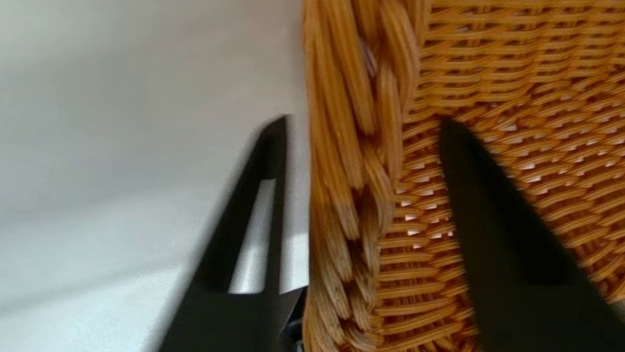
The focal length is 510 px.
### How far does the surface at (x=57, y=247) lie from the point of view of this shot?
Depth: 18.7 centimeters.

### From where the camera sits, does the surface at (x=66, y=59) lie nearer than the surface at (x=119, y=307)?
Yes.

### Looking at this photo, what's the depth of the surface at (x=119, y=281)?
The depth is 21.0 centimeters.

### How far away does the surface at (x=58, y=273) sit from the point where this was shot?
Maybe 19.5 centimeters.

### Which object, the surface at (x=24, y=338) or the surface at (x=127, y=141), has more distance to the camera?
The surface at (x=24, y=338) is more distant.

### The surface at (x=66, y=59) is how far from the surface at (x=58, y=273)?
I get 9.0 centimeters.

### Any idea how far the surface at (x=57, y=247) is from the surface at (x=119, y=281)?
~3.1 centimeters

